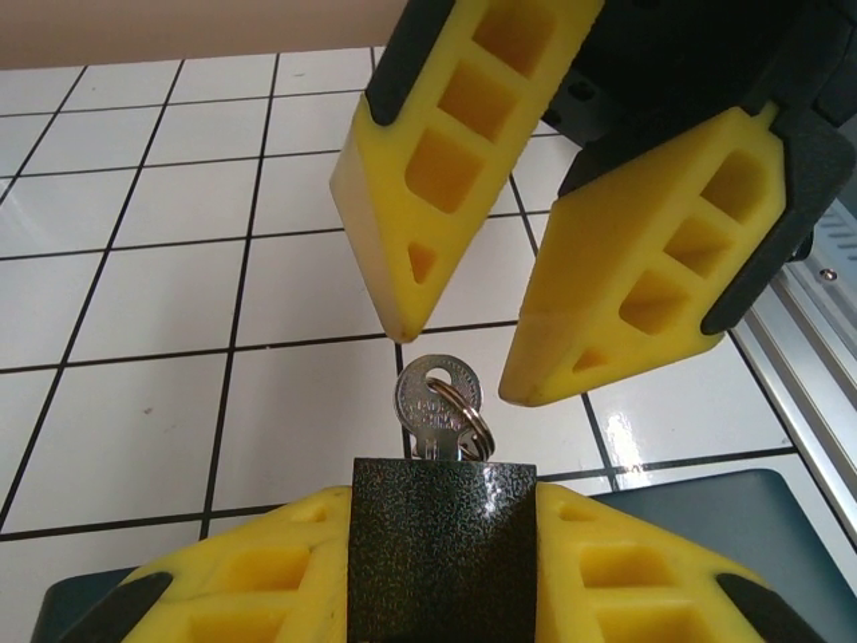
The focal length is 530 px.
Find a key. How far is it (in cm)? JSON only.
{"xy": [435, 395], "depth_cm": 10.1}
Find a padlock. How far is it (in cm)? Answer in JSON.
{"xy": [442, 551], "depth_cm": 8.2}
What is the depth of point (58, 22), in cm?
56.6
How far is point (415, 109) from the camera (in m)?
0.080
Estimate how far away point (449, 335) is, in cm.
32.1
